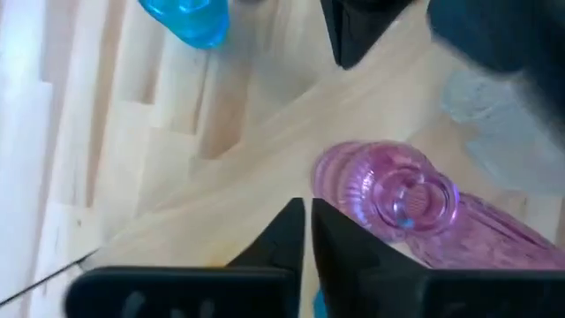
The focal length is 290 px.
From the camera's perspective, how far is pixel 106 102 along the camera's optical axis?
0.282 m

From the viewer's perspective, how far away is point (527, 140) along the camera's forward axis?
0.846 feet

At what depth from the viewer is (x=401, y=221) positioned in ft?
0.456

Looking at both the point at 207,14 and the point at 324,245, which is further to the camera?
the point at 207,14

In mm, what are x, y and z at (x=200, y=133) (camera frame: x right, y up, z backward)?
(-84, 28, -288)

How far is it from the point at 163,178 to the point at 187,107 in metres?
0.076

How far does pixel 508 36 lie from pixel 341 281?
0.261ft

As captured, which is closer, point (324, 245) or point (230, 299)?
point (230, 299)

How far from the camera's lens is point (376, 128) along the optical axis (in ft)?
0.824

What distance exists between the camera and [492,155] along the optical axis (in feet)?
0.843

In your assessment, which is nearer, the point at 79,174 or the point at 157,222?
the point at 157,222

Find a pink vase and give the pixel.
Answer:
[398, 191]

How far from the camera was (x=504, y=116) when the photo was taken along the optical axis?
0.257m

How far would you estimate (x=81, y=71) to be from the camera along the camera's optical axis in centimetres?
28.0

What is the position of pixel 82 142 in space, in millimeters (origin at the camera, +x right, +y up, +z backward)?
(-200, 19, -281)

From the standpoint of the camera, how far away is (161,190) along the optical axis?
11.28 inches

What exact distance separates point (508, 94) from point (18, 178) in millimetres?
471

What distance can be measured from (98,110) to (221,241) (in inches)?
7.09
